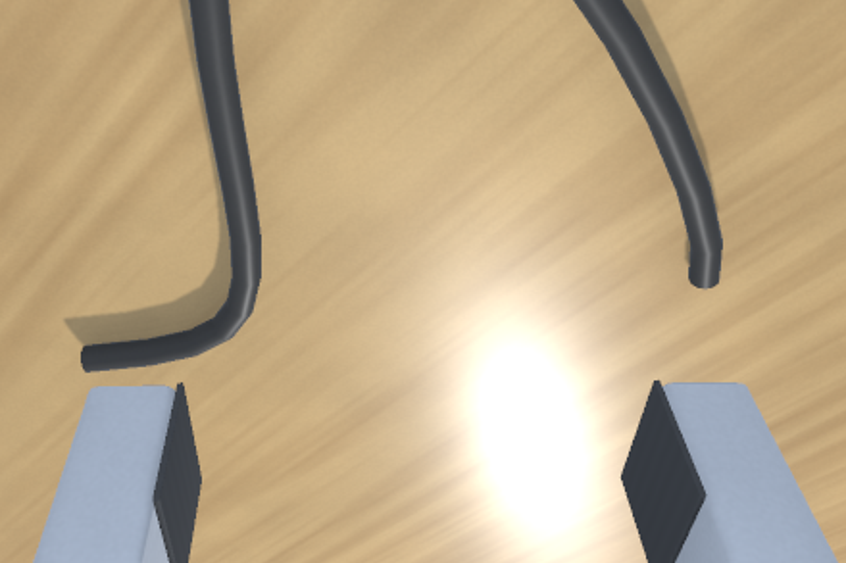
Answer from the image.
Counting only the direction the gripper points, the point at 598,264 is ahead of the jaw tips by 59mm.
